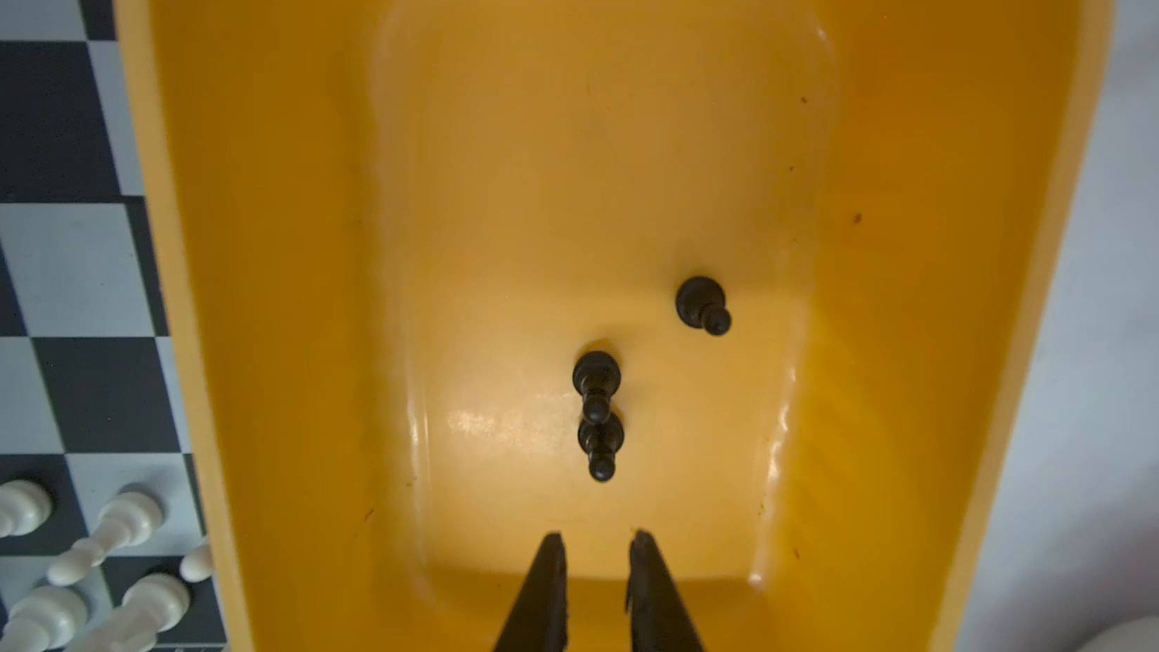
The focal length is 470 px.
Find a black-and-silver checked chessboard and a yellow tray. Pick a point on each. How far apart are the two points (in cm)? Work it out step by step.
Black-and-silver checked chessboard: pixel (59, 376), depth ≈ 13.8 cm
Yellow tray: pixel (482, 114), depth ≈ 13.7 cm
Gap across the image ≈ 14.4 cm
Depth gap = 13.8 − 13.7 = 0.1 cm
Total distance = √(gap across the image² + depth gap²) = √(14.4² + 0.1²) = 14.4 cm
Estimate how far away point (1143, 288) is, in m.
0.156
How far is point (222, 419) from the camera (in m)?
0.094
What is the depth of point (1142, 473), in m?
0.173
